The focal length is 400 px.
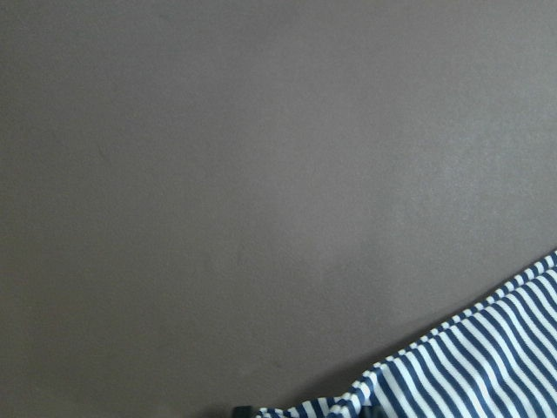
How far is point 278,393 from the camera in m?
0.162

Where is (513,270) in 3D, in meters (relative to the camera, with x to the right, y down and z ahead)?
(0.108, 0.027, 0.187)

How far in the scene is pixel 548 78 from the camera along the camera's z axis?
206mm

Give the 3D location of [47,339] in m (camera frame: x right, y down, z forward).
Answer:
(-0.088, 0.048, 0.153)

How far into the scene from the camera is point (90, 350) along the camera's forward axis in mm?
154

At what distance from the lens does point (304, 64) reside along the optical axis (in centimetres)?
18.6

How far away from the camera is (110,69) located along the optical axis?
17.2 centimetres

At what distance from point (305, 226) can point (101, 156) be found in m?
0.089

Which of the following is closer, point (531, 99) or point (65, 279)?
point (65, 279)

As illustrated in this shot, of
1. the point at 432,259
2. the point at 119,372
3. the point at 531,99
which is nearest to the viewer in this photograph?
the point at 119,372

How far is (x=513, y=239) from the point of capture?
18.9cm

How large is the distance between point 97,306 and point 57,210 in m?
0.041

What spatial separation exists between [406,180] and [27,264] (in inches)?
6.37

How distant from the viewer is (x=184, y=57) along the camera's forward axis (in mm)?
177

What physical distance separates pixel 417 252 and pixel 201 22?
141mm

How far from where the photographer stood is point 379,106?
18.8 centimetres

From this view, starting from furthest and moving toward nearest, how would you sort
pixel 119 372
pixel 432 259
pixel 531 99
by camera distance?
pixel 531 99 > pixel 432 259 > pixel 119 372

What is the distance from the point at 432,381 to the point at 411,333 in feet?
0.066

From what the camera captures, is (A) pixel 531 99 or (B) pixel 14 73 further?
(A) pixel 531 99

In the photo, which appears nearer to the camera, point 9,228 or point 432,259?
point 9,228

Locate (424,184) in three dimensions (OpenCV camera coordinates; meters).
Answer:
(0.067, -0.013, 0.186)

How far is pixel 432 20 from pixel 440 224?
0.102 metres

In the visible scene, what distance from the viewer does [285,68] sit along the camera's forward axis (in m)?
0.184
